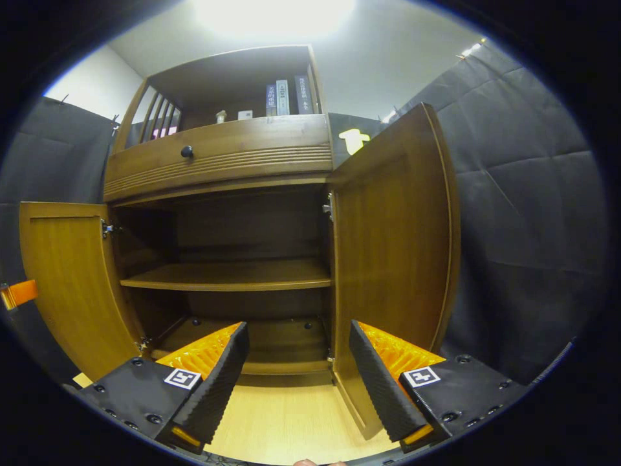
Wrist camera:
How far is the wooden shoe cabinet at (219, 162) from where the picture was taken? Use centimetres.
35.4 centimetres
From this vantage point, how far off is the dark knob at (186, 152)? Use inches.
13.0 inches
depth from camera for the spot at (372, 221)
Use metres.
0.212 metres
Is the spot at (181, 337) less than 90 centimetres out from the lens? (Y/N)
Y
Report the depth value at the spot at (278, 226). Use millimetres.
685 millimetres
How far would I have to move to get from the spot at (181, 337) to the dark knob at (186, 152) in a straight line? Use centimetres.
62.5 centimetres
